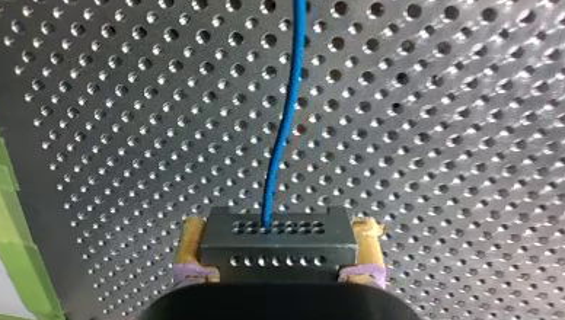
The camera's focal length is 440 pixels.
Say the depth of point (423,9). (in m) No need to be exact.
0.25 metres

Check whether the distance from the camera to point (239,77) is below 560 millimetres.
yes

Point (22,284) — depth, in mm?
432 millimetres

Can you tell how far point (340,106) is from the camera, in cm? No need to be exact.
28 centimetres

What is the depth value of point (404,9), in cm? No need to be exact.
25 centimetres

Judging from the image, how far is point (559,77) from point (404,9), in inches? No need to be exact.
4 inches

